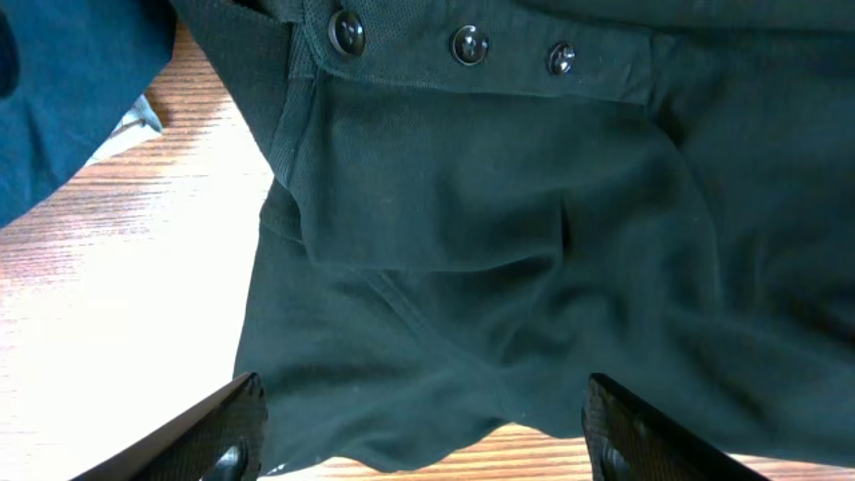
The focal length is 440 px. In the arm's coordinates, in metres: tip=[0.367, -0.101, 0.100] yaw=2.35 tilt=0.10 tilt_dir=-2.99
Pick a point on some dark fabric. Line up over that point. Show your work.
Dark fabric: at (90, 54)
Where the gripper would land: (414, 247)
Gap right in the image ≈ -0.088 m
Gap up in the image ≈ 0.070 m
Image right, in the arm's axes = (cos(yaw), sin(yaw)) = (cos(2.35), sin(2.35)) = (-0.703, 0.711)
Image up, in the arm's axes = (-sin(yaw), cos(yaw)) = (-0.711, -0.703)
Move = gap right × image right + gap up × image up = -0.088 × (-0.703, 0.711) + 0.070 × (-0.711, -0.703) = (0.012, -0.112) m
Goal = tip + move = (0.367, -0.101) + (0.012, -0.112) = (0.379, -0.213) m
Distance to move = √(0.012² + (-0.112)²) = 0.113 m
Lined up before moving (within 0.02 m)? 0.113 ≥ 0.02, so no
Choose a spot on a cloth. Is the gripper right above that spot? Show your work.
Cloth: at (539, 229)
Where the gripper would land: (414, 247)
Gap right in the image ≈ 0.053 m
Gap up in the image ≈ 0.004 m
Image right, in the arm's axes = (cos(yaw), sin(yaw)) = (cos(2.35), sin(2.35)) = (-0.703, 0.711)
Image up, in the arm's axes = (-sin(yaw), cos(yaw)) = (-0.711, -0.703)
Move = gap right × image right + gap up × image up = 0.053 × (-0.703, 0.711) + 0.004 × (-0.711, -0.703) = (-0.040, 0.035) m
Goal = tip + move = (0.367, -0.101) + (-0.040, 0.035) = (0.327, -0.066) m
Distance to move = √((-0.040)² + 0.035²) = 0.053 m
Lined up (within 0.02 m)? 0.053 ≥ 0.02, so no
